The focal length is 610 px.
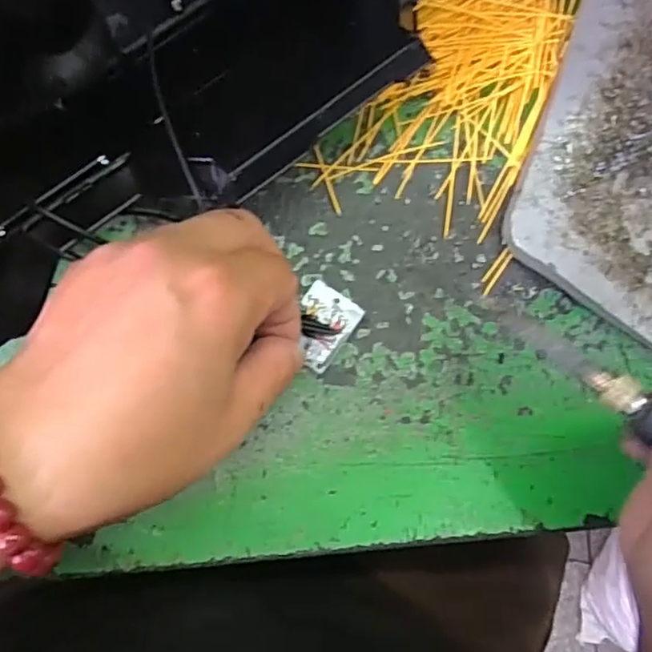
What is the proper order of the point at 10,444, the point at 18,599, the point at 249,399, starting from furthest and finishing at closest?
the point at 18,599
the point at 249,399
the point at 10,444

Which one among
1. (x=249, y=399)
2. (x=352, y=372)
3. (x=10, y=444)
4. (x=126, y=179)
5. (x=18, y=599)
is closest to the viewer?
(x=10, y=444)

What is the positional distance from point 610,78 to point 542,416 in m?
0.153

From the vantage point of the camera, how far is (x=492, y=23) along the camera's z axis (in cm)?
27.0

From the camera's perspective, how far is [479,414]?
0.881ft

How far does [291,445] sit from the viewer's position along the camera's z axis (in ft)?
0.841

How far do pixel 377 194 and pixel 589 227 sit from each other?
0.306 ft

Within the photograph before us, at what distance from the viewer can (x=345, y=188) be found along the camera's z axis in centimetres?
26.5

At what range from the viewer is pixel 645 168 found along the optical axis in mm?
272

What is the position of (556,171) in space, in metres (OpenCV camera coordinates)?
(0.101, -0.068, 0.268)

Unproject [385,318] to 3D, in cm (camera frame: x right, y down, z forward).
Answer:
(2.6, -0.3, 26.6)

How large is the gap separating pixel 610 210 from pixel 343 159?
0.120m

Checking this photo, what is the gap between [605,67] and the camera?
0.272 metres

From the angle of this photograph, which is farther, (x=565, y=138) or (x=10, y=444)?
(x=565, y=138)

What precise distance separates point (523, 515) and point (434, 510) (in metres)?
0.040

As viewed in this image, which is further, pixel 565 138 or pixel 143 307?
pixel 565 138

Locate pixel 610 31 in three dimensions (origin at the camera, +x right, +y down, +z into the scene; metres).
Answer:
(0.128, -0.132, 0.275)

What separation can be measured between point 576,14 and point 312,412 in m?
0.216

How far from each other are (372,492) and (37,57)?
0.701 ft

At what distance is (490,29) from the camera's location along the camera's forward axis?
27.0cm

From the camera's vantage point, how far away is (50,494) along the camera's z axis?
0.158m

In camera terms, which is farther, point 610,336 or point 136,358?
point 610,336

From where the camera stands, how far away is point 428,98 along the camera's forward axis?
26.9 centimetres
